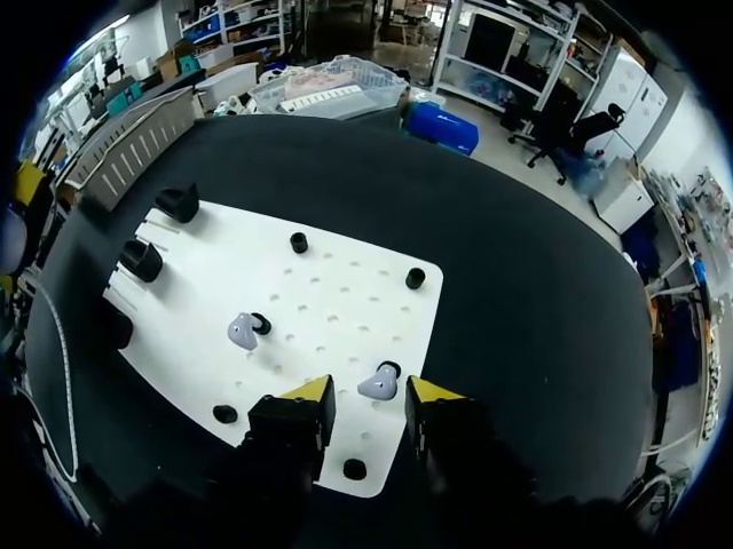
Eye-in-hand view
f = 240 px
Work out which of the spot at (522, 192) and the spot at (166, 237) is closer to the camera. the spot at (166, 237)
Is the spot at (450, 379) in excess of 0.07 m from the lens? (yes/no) yes
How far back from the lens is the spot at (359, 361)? 0.134 m
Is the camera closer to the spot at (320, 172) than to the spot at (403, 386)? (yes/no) no
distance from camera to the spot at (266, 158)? 0.216 m
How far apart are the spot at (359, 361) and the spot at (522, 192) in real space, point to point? 0.261 m
